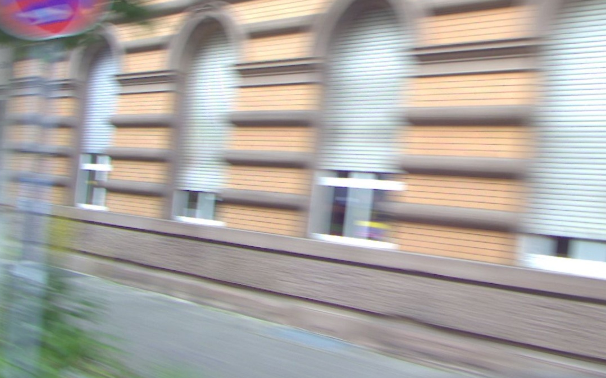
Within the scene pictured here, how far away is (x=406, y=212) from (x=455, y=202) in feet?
2.09

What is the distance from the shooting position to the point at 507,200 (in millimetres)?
5934

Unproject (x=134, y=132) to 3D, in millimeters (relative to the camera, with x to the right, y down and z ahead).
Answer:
(-2937, -931, 10757)

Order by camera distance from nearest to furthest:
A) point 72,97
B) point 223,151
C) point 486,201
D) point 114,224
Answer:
point 486,201
point 223,151
point 114,224
point 72,97

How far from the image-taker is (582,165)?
228 inches

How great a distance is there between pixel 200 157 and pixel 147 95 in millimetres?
1558

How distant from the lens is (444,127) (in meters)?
6.57

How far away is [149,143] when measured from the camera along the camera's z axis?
10394 millimetres

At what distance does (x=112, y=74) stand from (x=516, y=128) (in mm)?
8716

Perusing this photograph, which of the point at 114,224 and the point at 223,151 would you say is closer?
the point at 223,151

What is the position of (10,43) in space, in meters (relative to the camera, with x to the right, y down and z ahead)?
(-2.13, -1.02, 4.71)

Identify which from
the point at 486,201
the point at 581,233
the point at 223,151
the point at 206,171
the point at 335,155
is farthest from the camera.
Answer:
the point at 206,171

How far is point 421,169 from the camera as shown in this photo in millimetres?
6663

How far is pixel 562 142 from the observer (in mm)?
5947

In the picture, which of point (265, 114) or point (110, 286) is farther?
point (110, 286)

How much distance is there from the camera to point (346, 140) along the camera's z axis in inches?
314

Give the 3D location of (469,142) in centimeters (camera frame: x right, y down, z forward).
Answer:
(195, -54, 634)

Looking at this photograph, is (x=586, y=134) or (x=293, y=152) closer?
(x=586, y=134)

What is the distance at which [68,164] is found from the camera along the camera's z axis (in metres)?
12.4

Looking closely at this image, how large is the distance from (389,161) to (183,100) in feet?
14.5

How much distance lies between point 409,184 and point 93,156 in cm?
822

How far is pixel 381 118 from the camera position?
301 inches

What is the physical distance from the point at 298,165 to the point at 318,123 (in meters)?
0.65
